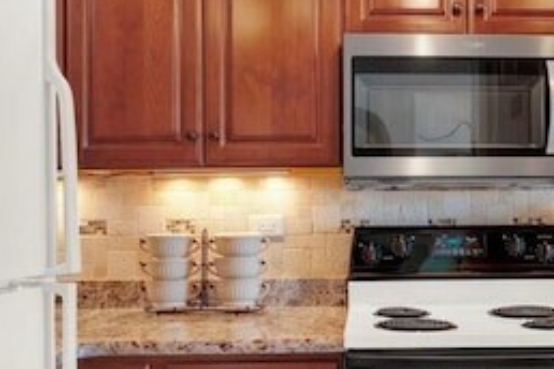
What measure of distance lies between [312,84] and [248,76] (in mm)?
206

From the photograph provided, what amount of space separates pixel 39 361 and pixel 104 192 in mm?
1447

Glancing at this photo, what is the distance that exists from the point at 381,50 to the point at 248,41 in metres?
0.43

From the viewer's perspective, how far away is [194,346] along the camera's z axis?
76.9 inches

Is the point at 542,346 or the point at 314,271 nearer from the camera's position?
the point at 542,346

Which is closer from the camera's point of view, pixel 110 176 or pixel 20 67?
pixel 20 67

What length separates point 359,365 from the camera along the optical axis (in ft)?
6.14

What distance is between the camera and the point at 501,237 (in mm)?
2394

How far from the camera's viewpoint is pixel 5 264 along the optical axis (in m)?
1.13

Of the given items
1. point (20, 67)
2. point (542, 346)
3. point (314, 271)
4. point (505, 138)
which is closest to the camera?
point (20, 67)

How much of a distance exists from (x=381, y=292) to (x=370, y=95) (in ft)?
2.24

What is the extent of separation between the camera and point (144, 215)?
2.65 m

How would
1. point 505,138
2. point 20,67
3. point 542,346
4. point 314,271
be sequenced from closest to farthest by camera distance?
point 20,67, point 542,346, point 505,138, point 314,271

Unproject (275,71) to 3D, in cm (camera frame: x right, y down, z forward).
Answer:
(1, -35, 231)

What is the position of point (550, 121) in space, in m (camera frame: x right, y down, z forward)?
(0.84, -0.20, 2.11)

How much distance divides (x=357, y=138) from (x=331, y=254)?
55cm

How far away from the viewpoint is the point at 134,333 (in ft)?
6.81

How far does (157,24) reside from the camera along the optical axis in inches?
92.5

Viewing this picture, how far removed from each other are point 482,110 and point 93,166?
1.23 meters

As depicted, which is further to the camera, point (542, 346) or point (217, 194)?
point (217, 194)

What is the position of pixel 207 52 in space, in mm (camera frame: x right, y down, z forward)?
(-209, -412, 2335)

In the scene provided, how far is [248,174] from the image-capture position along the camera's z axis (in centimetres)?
251

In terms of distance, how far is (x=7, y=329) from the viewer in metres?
1.14
